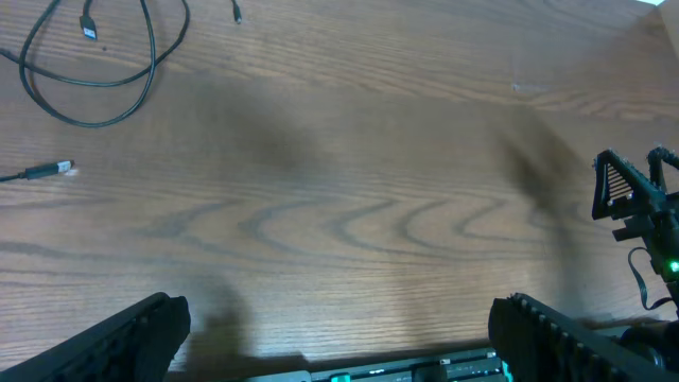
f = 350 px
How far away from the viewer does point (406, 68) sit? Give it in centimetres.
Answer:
58.0 centimetres.
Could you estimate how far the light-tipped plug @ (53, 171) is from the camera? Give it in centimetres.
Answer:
38.4 centimetres.
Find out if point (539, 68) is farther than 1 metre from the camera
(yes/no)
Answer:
No.
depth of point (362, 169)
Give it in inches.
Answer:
19.7 inches.
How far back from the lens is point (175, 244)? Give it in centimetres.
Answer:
40.2 centimetres.
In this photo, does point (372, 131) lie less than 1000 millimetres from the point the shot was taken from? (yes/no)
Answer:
Yes.
